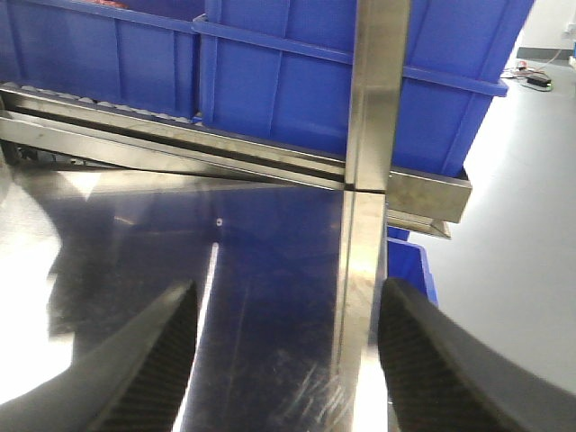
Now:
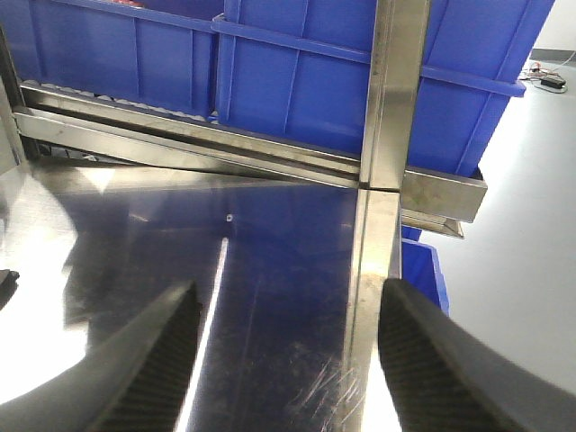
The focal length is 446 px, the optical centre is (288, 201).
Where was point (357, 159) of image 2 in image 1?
[342, 160]
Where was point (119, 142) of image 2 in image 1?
[101, 145]
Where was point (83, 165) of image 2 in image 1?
[65, 168]
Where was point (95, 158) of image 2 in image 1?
[77, 162]
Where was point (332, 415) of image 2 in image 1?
[316, 425]
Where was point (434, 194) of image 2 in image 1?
[420, 195]
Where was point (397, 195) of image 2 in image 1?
[382, 196]
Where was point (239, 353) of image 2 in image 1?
[223, 361]
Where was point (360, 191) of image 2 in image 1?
[346, 192]
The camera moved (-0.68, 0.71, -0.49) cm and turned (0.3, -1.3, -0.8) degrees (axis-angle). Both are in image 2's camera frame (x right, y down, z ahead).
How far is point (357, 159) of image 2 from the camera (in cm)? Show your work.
In image 1: (342, 160)
Lens distortion: small
With the camera's turn undone = (342, 160) rotated by (-0.3, 1.3, 0.8) degrees = (353, 163)
Disparity in x = 353 - 357 = -4 px, too small to triangulate
Depth: about 70.2 cm
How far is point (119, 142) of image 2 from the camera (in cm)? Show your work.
In image 1: (101, 145)
Lens distortion: small
With the camera's turn undone = (101, 145) rotated by (-0.3, 1.3, 0.8) degrees = (114, 145)
Disparity in x = 114 - 119 = -5 px, too small to triangulate
Depth: about 72.2 cm
